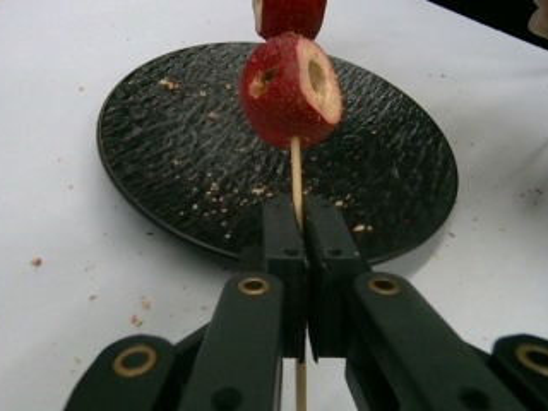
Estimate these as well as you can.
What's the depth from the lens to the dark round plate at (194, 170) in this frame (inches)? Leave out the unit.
7.9
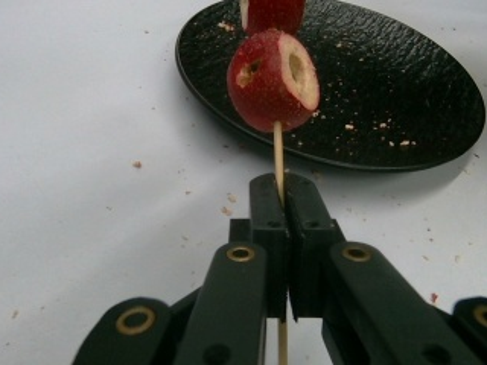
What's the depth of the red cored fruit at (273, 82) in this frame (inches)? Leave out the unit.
3.5
